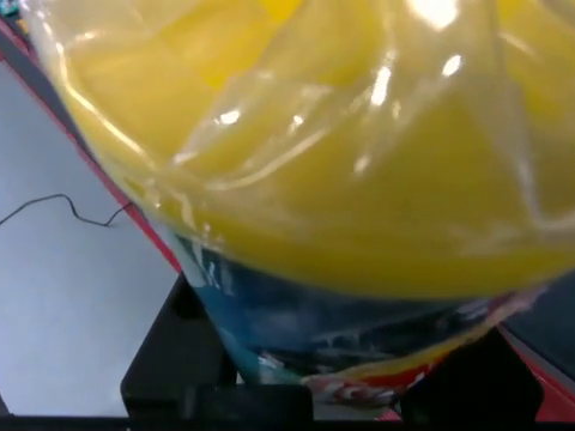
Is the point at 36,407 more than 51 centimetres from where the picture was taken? yes
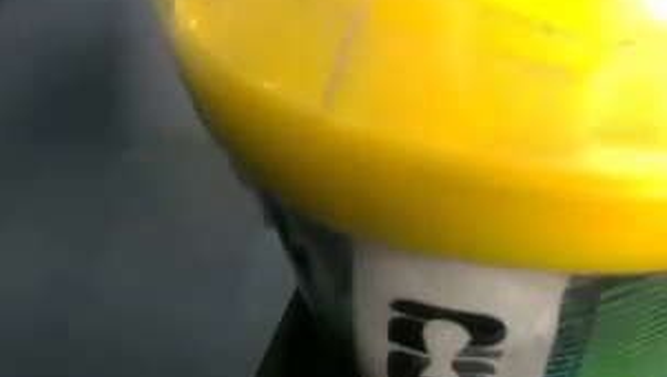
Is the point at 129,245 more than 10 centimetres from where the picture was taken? yes
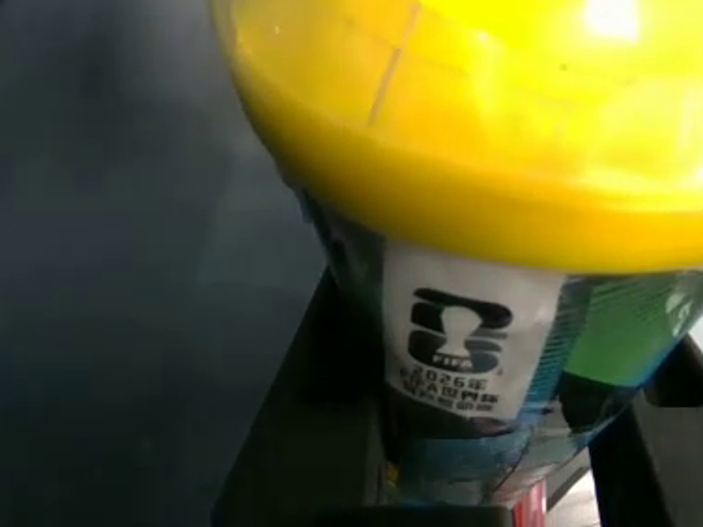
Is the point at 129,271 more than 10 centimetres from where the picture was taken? yes
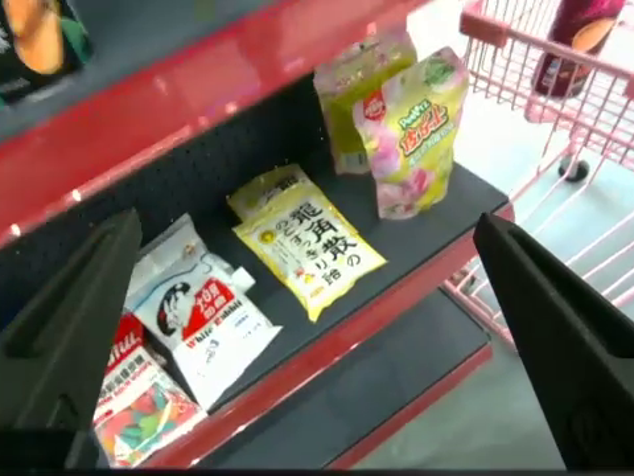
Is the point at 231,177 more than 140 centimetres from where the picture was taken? no
